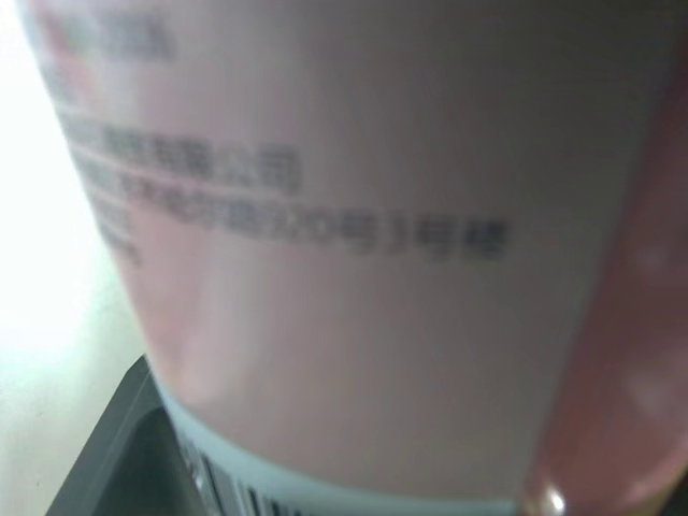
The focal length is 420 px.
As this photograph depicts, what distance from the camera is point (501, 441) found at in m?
0.061

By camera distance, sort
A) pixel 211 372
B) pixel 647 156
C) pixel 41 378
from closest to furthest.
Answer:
pixel 647 156, pixel 211 372, pixel 41 378

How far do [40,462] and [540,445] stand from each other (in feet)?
0.400

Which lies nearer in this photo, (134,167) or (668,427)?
(134,167)

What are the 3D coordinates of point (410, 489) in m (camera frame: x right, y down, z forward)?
(0.010, 0.036, 0.064)

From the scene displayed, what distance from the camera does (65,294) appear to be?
0.385 ft

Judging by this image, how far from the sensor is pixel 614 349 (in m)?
0.062

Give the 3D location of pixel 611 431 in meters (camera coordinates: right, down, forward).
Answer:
(0.045, 0.030, 0.071)

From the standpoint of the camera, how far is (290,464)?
0.205 feet

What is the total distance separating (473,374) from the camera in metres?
0.055

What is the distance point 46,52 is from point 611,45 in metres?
0.067

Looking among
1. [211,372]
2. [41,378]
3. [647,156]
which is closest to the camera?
[647,156]

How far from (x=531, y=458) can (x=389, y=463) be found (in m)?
0.022

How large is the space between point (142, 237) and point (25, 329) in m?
0.088

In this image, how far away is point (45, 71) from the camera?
6.1 centimetres

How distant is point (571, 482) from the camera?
6.7cm

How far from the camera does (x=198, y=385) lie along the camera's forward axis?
6.5cm

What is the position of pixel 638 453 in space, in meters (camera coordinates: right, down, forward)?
(0.050, 0.034, 0.071)

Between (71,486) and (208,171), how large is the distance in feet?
0.161

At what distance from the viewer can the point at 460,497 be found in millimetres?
65

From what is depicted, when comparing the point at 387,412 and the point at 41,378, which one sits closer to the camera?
the point at 387,412
